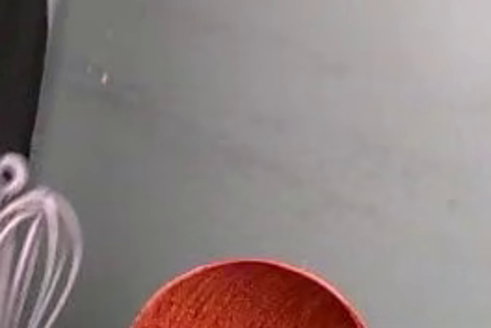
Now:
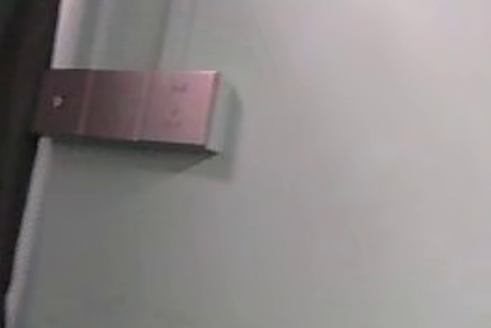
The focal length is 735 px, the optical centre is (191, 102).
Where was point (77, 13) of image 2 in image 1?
out of view
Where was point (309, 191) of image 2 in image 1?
out of view
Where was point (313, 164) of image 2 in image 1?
out of view
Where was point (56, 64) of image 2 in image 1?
out of view
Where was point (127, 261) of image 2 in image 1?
out of view
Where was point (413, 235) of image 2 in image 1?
out of view
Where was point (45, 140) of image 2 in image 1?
out of view
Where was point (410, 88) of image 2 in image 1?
out of view
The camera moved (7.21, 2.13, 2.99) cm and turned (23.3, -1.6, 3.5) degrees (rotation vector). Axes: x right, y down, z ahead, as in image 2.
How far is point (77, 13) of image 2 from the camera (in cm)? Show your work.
In image 1: out of view, so can't triangulate
Estimated depth ≈ 98.9 cm
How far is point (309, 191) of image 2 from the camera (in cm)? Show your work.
In image 1: out of view, so can't triangulate
Estimated depth ≈ 77.6 cm
